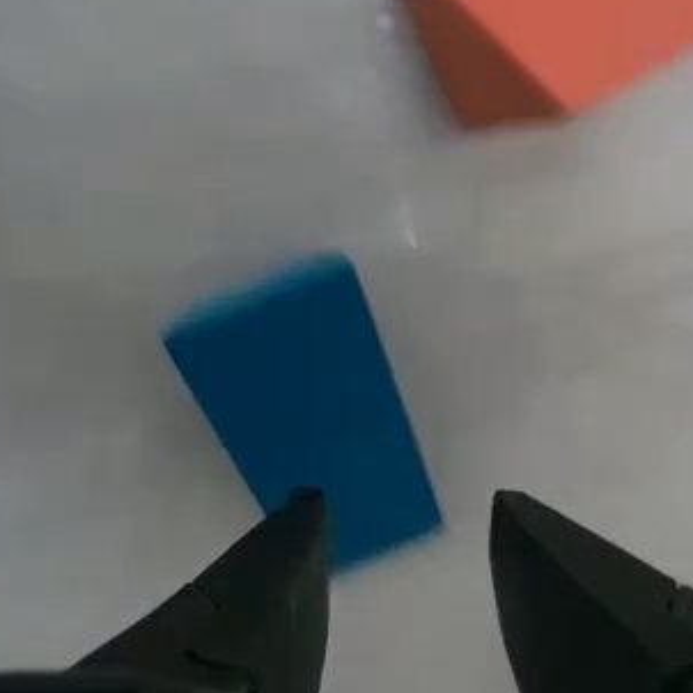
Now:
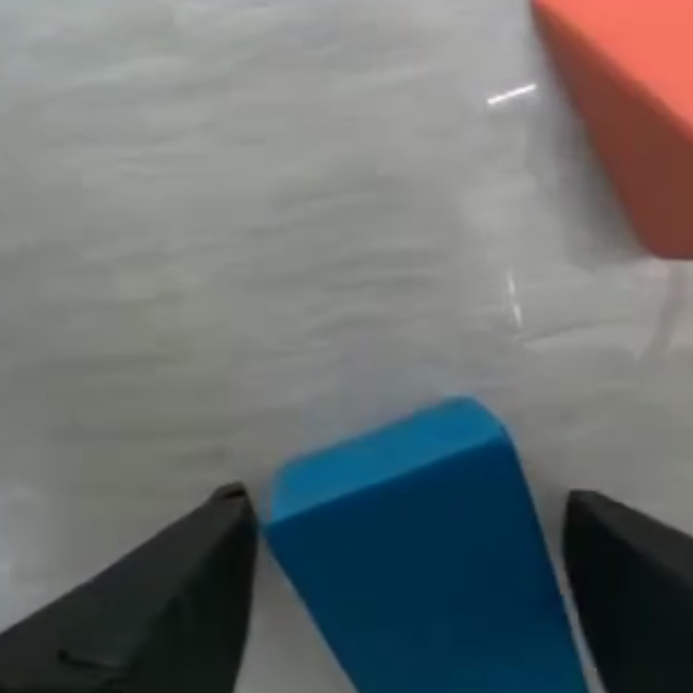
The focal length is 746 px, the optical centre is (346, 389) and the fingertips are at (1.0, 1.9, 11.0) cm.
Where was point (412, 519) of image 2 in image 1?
[287, 335]
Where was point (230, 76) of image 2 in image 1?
out of view
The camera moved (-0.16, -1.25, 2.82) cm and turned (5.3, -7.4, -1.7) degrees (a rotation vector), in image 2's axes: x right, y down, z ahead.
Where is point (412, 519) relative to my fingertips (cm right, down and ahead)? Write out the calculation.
In image 1: (287, 335)
Lens distortion: small
Without the rotation = (287, 335) rotated by (-5.3, 7.4, 1.7) degrees = (384, 404)
Shift in y = 404 - 519 = -115 px
Pixels from centre = 404 - 389 = 15 px
Depth = (focal length * move down - pixels from centre * move ahead) / shift = (746 * (-1.25) - 15 * 2.82) / (-115) = (-932.5 - 42.3) / (-115) = -974.8 / (-115) = 8.5 cm
Right of the camera = (x - centre x) * depth / focal length = (412 - 346) * 8.5 / 746 = 0.8 cm
Down from the camera = (y - centre y) * depth / focal length = (519 - 389) * 8.5 / 746 = 1.5 cm
From the fingertips = (right, down, depth) - fingertips = (0.8, 1.5, 8.5) - (1.0, 1.9, 11.0) = (-0.2, -0.4, -2.5) cm
Between the fingers? maybe
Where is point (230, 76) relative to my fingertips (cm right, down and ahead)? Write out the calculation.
In image 1: out of view, so can't triangulate
Estimated depth ~ 10.3 cm
Right of the camera = (x - centre x) * depth / focal length = (230 - 346) * 10.3 / 746 = -1.6 cm
Down from the camera = (y - centre y) * depth / focal length = (76 - 389) * 10.3 / 746 = -4.3 cm
From the fingertips = (right, down, depth) - fingertips = (-1.6, -4.3, 10.3) - (1.0, 1.9, 11.0) = (-2.6, -6.2, -0.7) cm
Between the fingers? no
